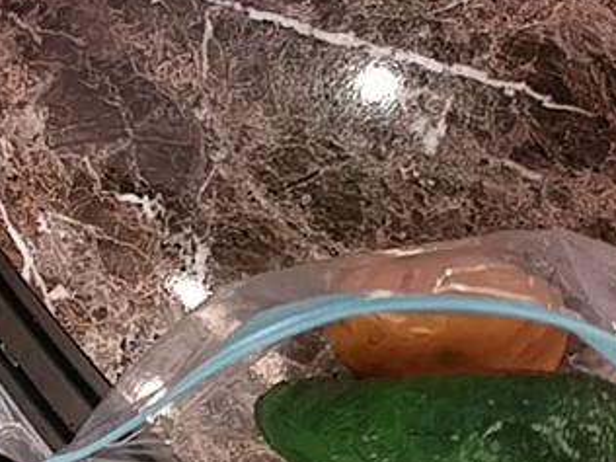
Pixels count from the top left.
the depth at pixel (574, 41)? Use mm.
Approx. 266mm
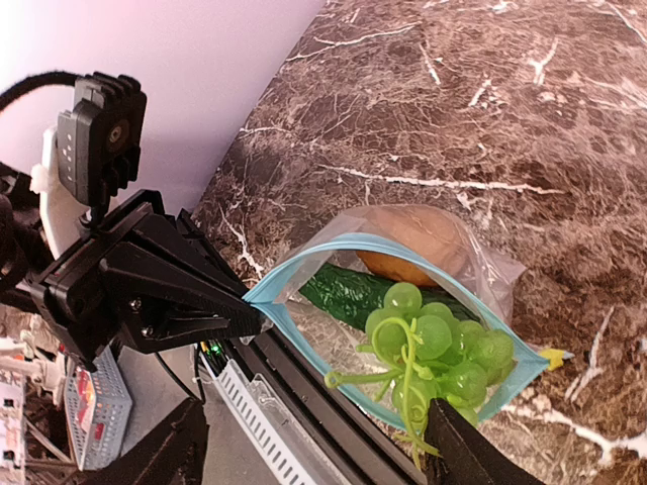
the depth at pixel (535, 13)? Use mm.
Approx. 271mm
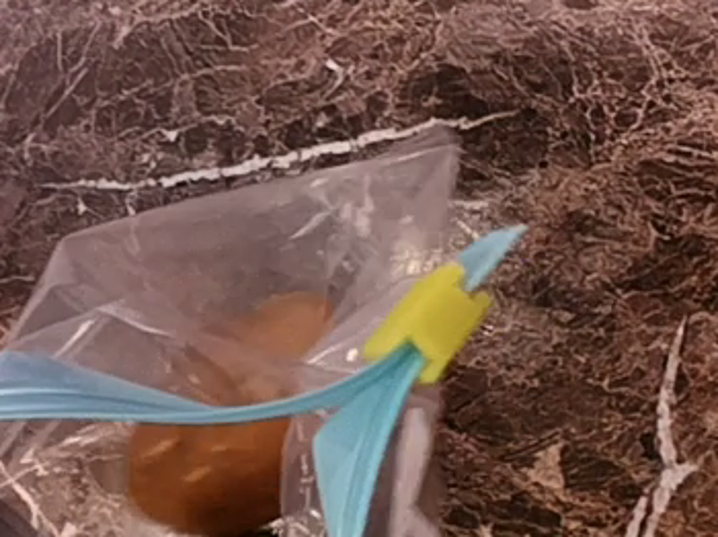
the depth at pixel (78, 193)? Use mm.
Approx. 365mm
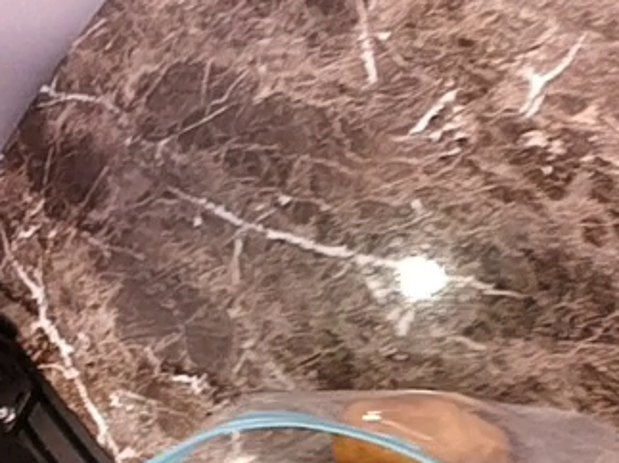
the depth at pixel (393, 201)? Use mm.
Approx. 403mm
